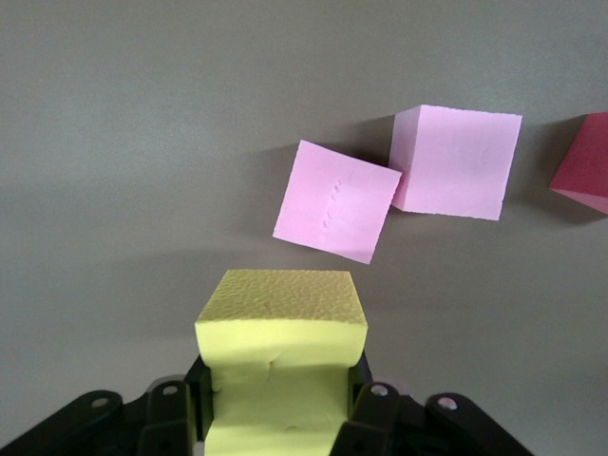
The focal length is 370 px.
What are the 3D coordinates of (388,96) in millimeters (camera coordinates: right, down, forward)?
(58, -98, 264)

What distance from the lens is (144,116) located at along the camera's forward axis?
26.6 cm

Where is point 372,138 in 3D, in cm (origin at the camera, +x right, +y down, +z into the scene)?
(4.8, -6.9, 27.1)

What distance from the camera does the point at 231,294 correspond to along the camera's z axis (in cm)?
15.4

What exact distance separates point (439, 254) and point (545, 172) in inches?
3.95

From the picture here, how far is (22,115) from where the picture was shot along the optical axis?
265 mm

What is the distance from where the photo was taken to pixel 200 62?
0.258 meters

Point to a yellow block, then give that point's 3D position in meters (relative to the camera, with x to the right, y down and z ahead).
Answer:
(280, 365), at (-0.009, 0.048, 0.132)

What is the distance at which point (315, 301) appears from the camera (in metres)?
0.149

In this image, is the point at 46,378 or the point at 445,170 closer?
the point at 445,170

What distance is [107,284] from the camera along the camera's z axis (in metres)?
0.295

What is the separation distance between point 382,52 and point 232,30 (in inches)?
4.16

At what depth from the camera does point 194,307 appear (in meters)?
0.300

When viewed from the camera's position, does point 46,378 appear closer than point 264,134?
No

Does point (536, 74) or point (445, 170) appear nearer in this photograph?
point (445, 170)

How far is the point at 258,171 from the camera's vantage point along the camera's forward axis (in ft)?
0.904

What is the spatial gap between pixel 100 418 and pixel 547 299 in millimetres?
325

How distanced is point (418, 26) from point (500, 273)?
7.78 inches
